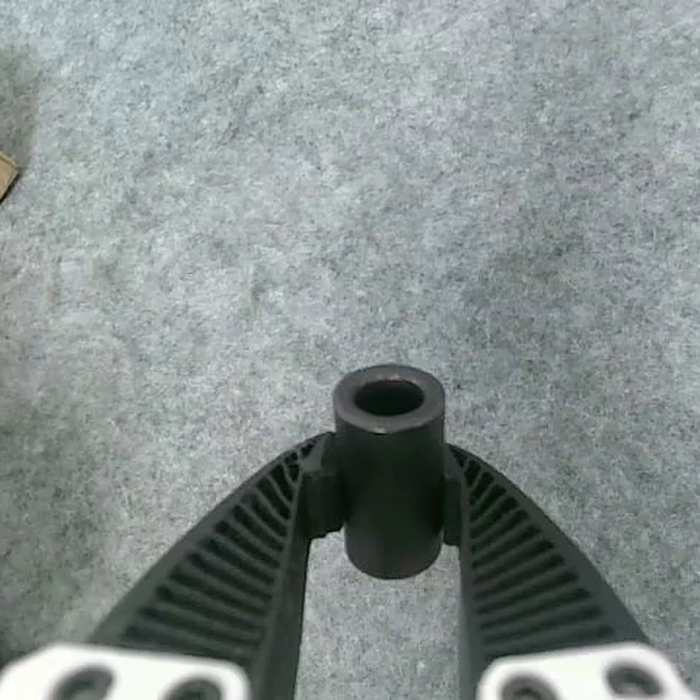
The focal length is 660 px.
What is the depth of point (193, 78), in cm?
27.2
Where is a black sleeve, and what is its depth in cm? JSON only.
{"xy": [387, 467], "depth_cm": 11.5}
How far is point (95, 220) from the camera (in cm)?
26.5
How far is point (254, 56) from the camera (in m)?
0.269
